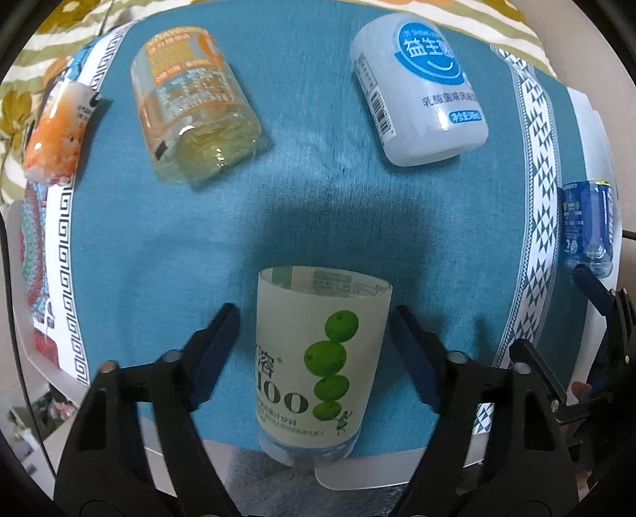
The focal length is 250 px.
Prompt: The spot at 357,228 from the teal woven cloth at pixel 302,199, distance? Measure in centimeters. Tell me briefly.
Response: They're about 3.6 centimeters apart.

